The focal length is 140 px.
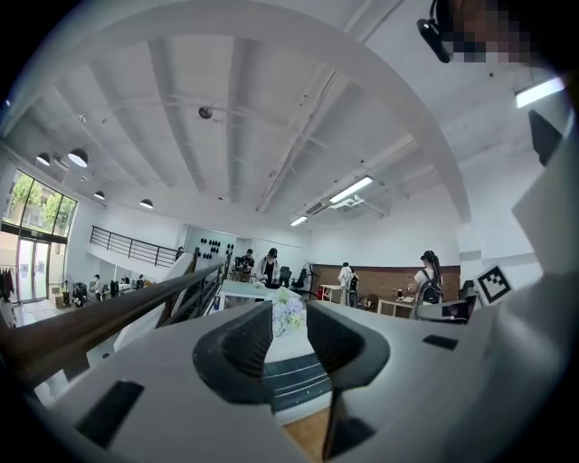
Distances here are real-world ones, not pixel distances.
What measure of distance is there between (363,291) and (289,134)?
4475 mm

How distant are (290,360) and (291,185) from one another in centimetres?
425.1

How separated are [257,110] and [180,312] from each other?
2990 mm

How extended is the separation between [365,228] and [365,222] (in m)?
0.176

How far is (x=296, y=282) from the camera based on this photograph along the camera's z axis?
20.420 ft

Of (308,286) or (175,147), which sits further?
(308,286)

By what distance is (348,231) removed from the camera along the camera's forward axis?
469.4 cm

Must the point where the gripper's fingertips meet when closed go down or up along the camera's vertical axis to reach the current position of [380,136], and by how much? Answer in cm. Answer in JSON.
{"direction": "up", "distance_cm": 179.8}

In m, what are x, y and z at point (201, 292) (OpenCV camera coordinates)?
(-0.941, 0.630, 1.253)

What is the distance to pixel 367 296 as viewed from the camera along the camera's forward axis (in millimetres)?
3335

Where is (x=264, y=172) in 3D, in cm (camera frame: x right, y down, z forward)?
(-71.1, -179.2, 373.0)

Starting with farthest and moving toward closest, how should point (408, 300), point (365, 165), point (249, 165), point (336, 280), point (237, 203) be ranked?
point (237, 203), point (336, 280), point (249, 165), point (365, 165), point (408, 300)

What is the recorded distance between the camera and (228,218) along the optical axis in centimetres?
576.3

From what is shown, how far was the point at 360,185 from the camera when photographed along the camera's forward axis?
8.142 ft

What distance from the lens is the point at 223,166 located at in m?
3.369

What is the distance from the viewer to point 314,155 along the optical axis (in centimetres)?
265.7

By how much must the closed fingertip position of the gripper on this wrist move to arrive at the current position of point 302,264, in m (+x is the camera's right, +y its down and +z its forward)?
(0.651, 1.454, 6.477)

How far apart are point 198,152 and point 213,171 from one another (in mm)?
867

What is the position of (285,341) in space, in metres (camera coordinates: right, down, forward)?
(-0.010, 0.281, 0.302)

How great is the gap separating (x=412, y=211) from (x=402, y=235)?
2.175 feet

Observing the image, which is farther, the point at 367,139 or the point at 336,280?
the point at 336,280

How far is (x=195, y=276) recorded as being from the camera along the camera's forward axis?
1.037m

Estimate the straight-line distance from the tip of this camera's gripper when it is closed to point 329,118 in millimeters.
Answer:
2738

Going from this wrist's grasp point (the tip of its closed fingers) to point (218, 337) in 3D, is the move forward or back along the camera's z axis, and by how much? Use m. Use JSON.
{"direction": "back", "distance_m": 0.045}

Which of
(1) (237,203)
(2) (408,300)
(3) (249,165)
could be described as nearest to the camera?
(2) (408,300)

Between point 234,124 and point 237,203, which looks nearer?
point 234,124

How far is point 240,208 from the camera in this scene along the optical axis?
5957 millimetres
